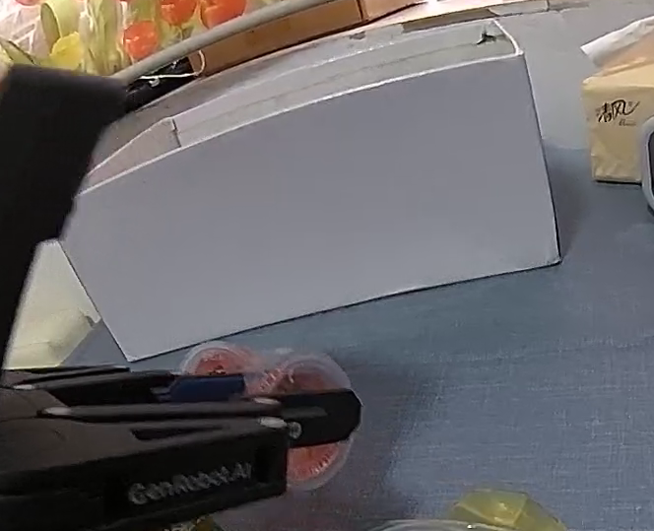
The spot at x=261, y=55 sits 70.0 cm from the camera.
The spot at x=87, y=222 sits 34.4 cm from the camera.
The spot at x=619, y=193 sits 37.4 cm from the camera.
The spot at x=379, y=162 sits 30.6 cm from the camera.
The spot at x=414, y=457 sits 22.4 cm from the camera.
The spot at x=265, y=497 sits 13.6 cm from the camera.
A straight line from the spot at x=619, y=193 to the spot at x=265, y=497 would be 33.3 cm long.
